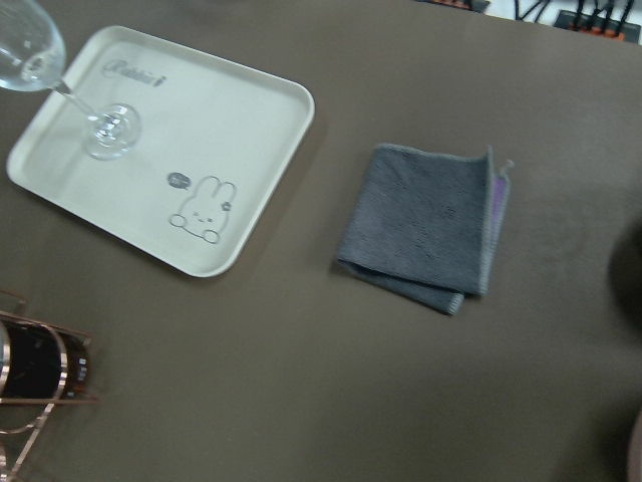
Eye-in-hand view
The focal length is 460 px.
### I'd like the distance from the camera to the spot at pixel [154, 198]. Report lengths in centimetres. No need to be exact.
roughly 48cm

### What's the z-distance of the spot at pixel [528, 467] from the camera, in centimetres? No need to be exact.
roughly 34cm

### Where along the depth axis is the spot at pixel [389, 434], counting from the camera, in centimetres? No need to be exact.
roughly 36cm

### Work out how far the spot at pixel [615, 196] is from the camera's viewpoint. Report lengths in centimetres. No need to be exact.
roughly 39cm

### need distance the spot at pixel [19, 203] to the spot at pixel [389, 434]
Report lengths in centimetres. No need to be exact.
roughly 46cm

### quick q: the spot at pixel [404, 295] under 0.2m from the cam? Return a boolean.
false

